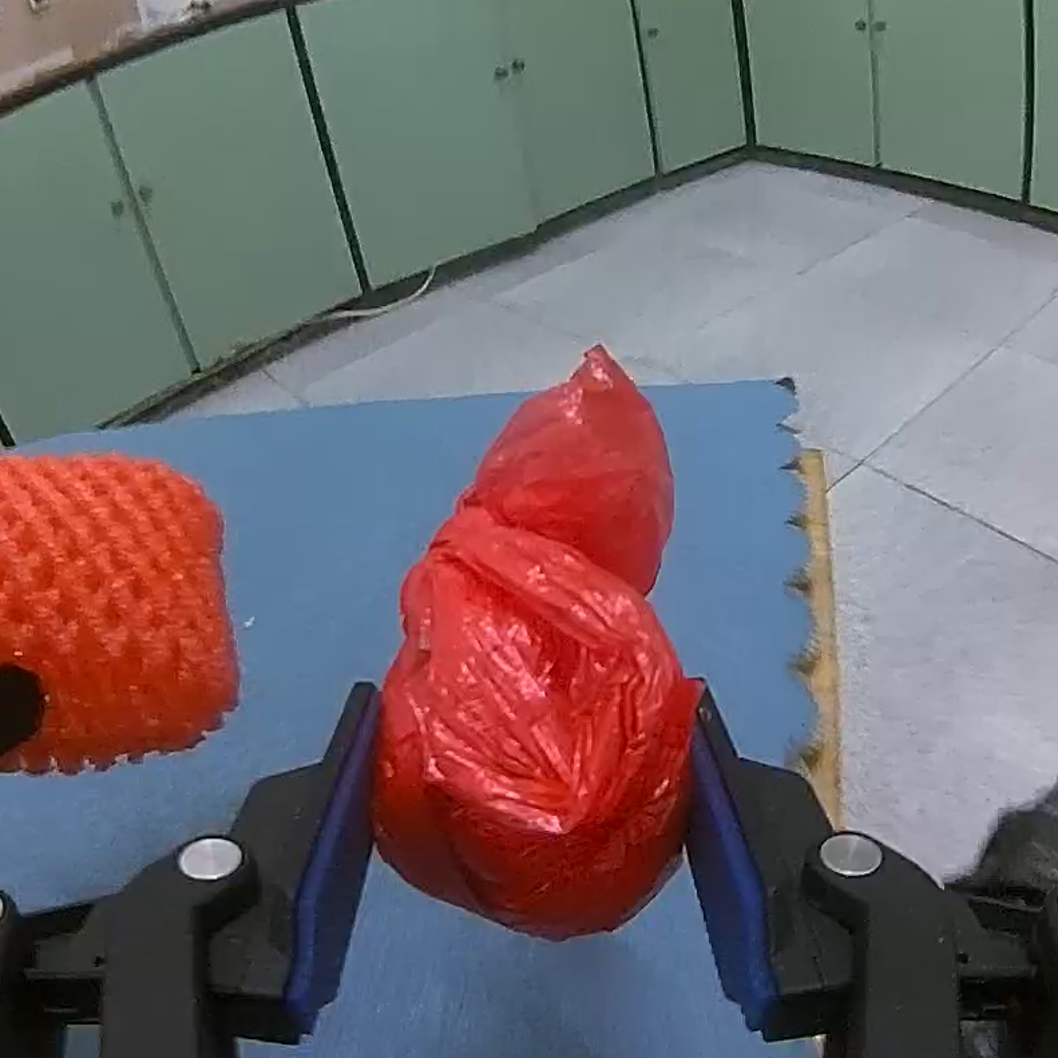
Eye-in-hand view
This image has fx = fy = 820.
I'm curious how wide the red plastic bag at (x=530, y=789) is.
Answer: 1.5 in
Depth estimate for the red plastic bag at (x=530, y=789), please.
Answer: 3.7 in
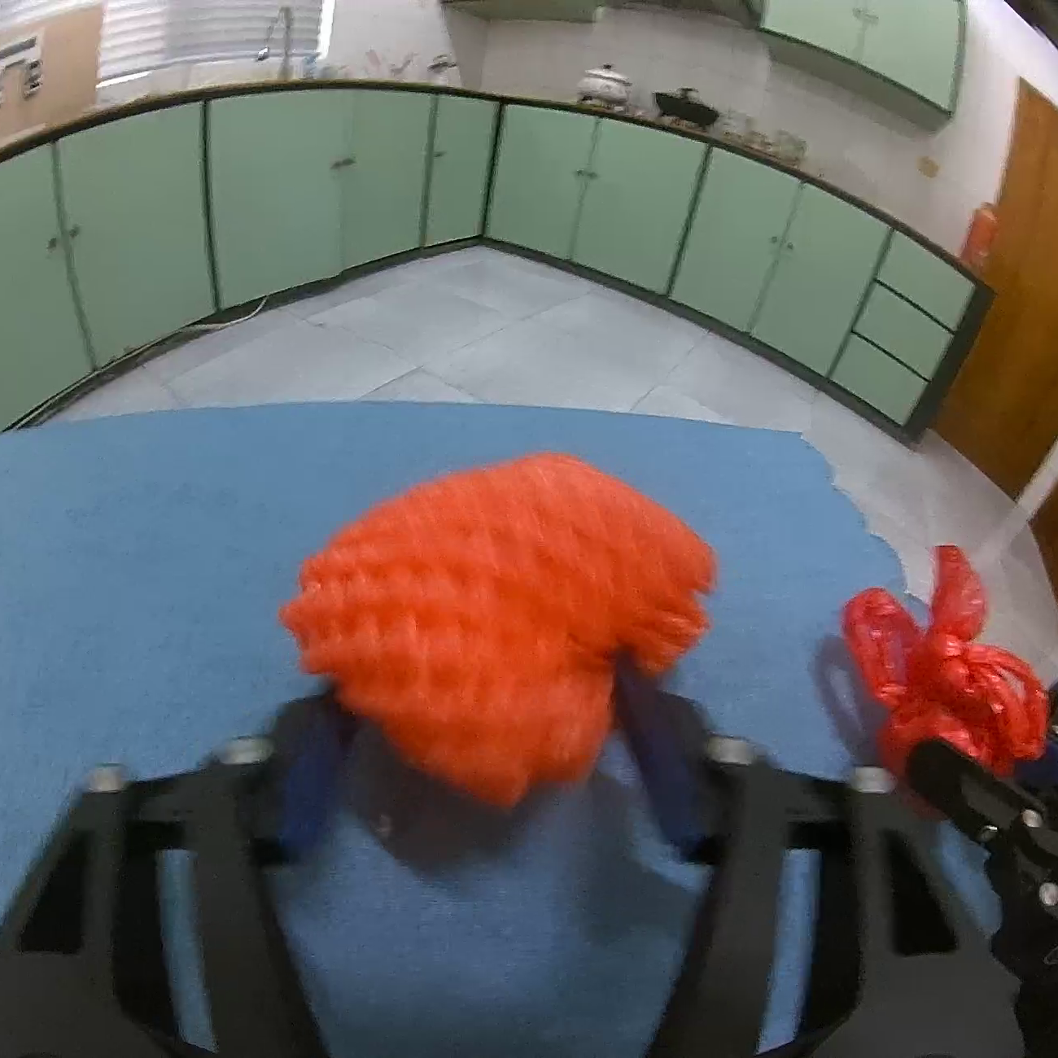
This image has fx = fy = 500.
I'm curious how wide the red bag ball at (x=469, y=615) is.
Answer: 2.6 in
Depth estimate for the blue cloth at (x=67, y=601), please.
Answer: 5.1 in
